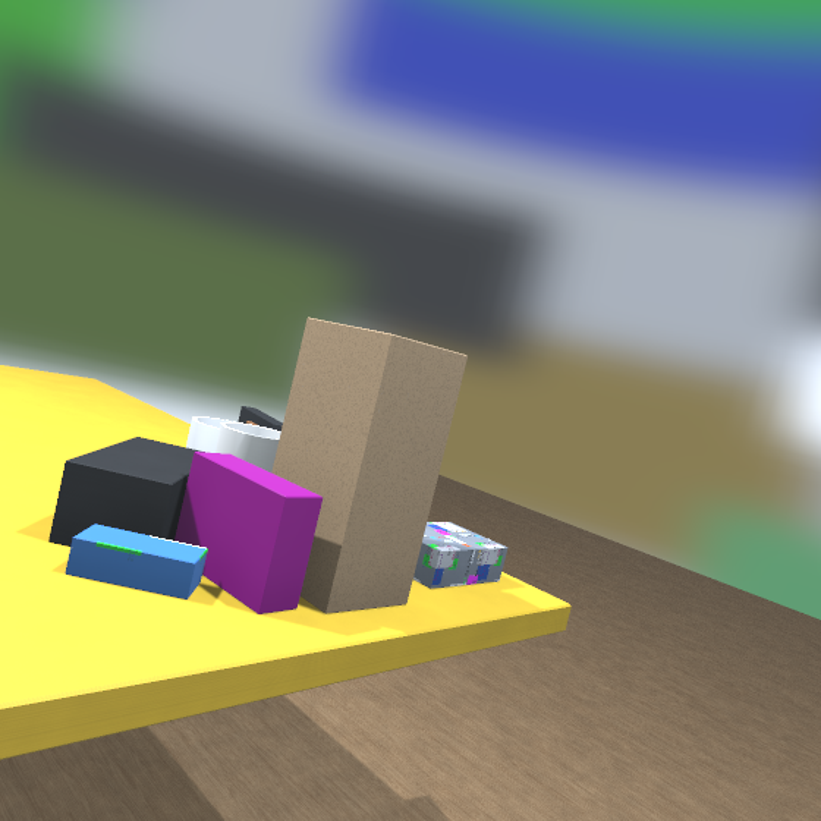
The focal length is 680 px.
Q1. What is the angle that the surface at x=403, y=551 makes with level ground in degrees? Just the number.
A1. 90

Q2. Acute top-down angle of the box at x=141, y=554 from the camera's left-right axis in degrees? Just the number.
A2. 3

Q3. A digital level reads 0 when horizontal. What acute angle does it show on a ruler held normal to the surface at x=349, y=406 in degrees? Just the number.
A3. 0

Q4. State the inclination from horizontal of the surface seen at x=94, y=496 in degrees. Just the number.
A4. 90

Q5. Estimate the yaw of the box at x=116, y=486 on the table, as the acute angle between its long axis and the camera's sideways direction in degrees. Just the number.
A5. 87

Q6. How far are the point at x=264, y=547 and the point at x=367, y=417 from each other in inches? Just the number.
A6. 5

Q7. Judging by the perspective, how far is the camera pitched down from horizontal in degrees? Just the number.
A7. 4

